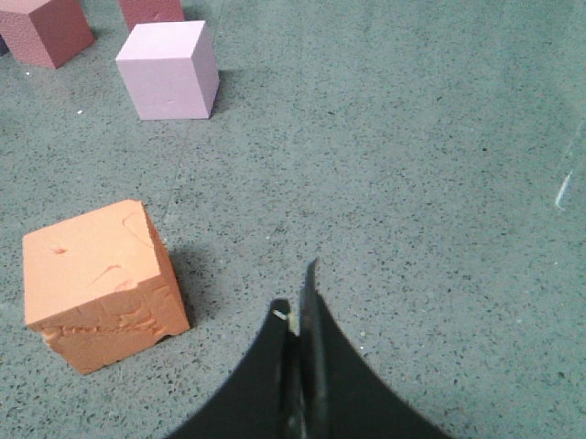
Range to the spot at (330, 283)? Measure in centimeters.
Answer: I'd estimate 27.7 cm.
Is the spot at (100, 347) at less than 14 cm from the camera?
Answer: No.
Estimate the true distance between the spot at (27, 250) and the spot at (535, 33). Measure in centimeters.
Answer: Just about 47.8 cm.
